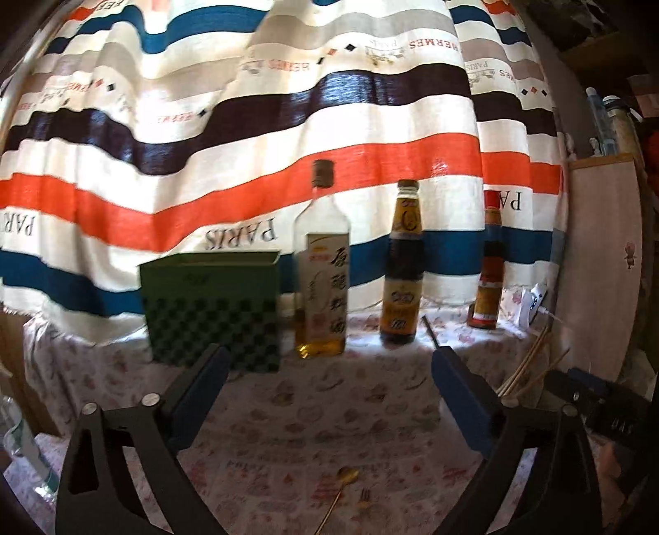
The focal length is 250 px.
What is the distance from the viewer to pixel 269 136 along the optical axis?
1.059 feet

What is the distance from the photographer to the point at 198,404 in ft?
0.243

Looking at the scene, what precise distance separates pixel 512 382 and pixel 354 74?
49.5cm

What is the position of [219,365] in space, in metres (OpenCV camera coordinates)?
(-0.046, 0.039, 0.096)

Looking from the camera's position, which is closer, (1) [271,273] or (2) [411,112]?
(1) [271,273]

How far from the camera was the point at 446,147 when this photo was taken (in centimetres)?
29.3

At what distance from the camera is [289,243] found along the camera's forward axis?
0.356 m

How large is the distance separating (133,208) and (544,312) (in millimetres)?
753

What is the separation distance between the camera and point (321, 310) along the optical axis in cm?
31.4

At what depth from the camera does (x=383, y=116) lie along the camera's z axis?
1.055ft

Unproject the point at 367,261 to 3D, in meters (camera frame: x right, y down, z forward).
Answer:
(0.058, -0.020, 0.369)

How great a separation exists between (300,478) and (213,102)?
57.2cm

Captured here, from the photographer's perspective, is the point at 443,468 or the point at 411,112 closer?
the point at 443,468

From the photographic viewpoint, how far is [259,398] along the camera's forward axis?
29.9cm

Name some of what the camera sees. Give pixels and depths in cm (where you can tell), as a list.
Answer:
- green checked box [214, 312]: 25.8 cm
- dark bottle [404, 271]: 34.8 cm
- tabletop [312, 416]: 31.6 cm
- red-capped bottle [489, 268]: 38.0 cm
- striped cloth [255, 136]: 30.7 cm
- small gold fork [365, 497]

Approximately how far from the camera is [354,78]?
0.293 meters

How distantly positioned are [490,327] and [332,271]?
319 millimetres

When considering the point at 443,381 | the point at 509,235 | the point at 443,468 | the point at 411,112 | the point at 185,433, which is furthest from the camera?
the point at 509,235
